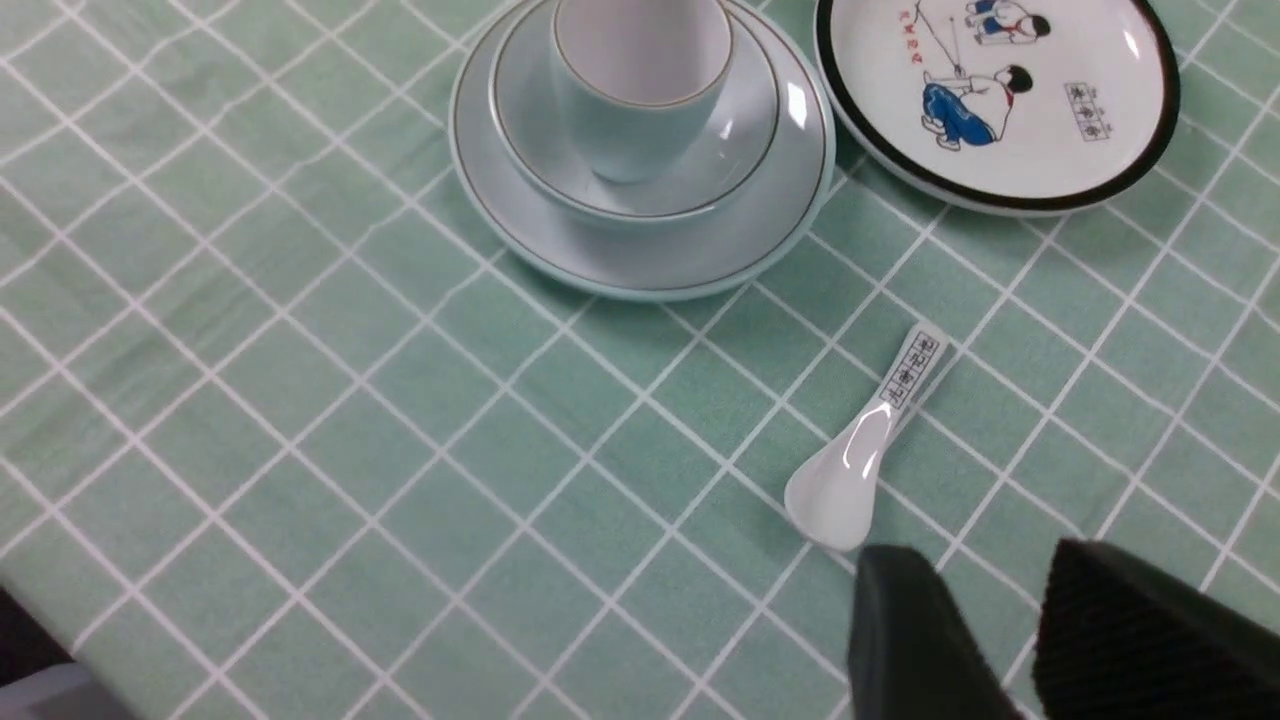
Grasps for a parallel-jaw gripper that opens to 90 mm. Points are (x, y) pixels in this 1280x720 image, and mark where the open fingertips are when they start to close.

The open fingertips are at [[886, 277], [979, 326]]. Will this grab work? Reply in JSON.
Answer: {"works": false, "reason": "misses"}

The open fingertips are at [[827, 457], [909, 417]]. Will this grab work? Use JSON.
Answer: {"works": false, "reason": "too_narrow"}

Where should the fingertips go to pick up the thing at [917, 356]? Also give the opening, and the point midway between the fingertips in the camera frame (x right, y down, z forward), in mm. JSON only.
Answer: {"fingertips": [[830, 405], [908, 468]], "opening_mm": 44, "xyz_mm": [94, 27, 404]}

